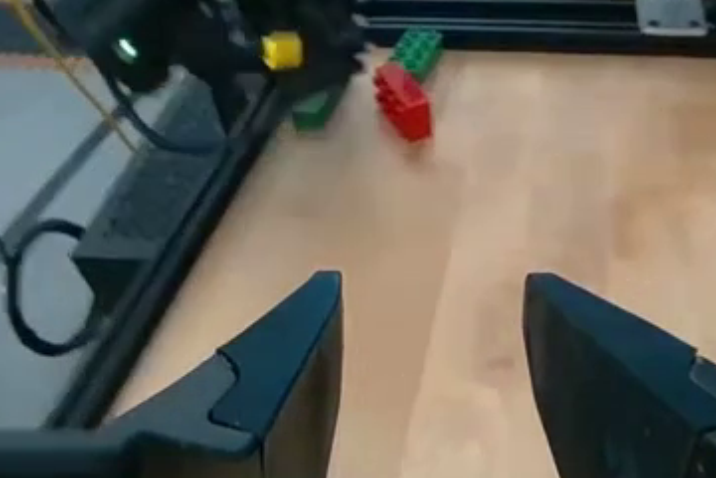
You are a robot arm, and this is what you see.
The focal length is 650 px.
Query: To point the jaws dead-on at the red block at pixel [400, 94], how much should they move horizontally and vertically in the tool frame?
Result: Right by 0.006 m, down by 0.035 m
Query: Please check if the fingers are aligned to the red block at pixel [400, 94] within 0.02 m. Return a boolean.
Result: False
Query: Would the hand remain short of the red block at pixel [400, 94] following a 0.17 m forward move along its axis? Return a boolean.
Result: True
